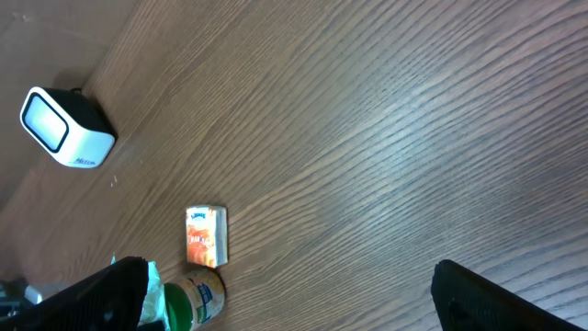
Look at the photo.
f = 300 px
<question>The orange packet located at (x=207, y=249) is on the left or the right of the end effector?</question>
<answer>For the orange packet located at (x=207, y=249), it's left.</answer>
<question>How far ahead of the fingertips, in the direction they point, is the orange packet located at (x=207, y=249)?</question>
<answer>22.9 cm from the fingertips.</answer>
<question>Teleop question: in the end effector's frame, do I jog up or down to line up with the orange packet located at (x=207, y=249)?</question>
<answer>Go down.</answer>
